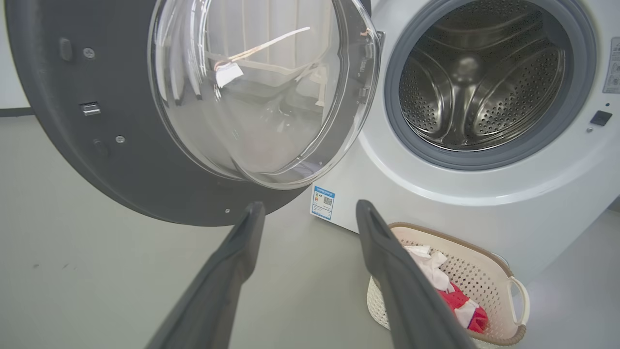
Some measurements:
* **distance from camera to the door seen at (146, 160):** 0.254 meters
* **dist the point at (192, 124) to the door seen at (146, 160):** 0.063 meters
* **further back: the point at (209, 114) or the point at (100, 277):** the point at (100, 277)
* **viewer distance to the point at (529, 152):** 0.423 meters
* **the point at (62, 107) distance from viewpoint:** 0.191 meters
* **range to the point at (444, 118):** 0.767 meters
